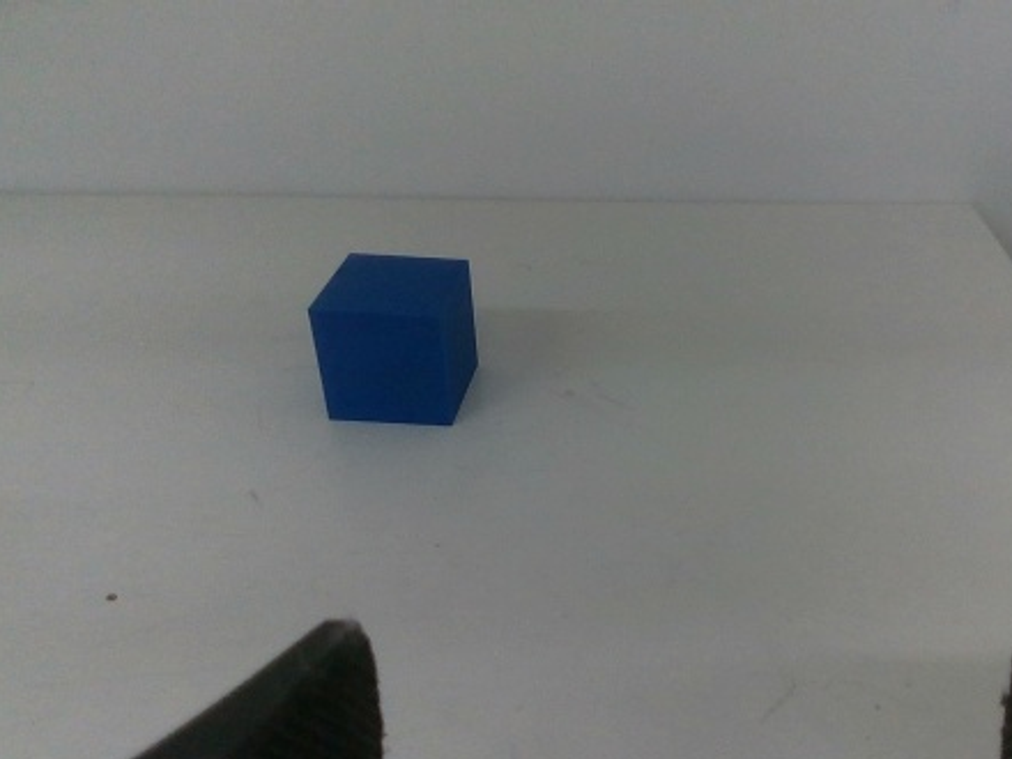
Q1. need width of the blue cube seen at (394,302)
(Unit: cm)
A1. 6.8 centimeters

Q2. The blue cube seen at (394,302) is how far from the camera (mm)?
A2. 404 millimeters

